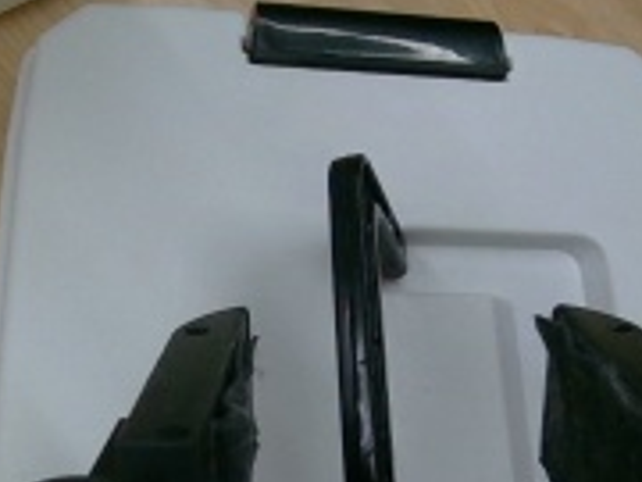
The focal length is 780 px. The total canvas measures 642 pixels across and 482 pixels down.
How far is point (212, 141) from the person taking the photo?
0.621ft

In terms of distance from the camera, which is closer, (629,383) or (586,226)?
(629,383)

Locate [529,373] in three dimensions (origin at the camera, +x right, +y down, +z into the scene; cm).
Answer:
(5.0, 3.2, 18.3)

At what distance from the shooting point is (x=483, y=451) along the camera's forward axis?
0.172 m

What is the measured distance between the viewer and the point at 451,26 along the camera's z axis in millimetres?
214

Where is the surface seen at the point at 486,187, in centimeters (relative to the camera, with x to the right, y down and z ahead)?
(4.2, -1.3, 19.7)

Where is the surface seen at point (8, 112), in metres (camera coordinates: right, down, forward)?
(-0.084, -0.034, 0.213)

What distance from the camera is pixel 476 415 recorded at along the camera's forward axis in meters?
0.176

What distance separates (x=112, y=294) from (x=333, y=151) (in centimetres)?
6.4

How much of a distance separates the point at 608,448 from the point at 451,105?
0.440 feet

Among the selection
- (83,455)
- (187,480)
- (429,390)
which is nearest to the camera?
(187,480)

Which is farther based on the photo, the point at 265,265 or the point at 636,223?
the point at 636,223

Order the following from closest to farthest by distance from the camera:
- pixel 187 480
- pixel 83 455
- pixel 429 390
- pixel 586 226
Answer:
pixel 187 480, pixel 83 455, pixel 429 390, pixel 586 226

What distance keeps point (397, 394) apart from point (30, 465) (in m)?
0.079

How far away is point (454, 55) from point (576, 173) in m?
0.045

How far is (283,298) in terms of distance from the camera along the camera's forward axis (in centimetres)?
17.6

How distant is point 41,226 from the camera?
0.173m

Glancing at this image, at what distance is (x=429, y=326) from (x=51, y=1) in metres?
0.143

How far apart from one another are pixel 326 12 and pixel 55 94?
72mm

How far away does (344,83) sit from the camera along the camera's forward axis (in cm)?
20.2

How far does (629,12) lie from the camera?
0.881 ft

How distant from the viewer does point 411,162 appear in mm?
196
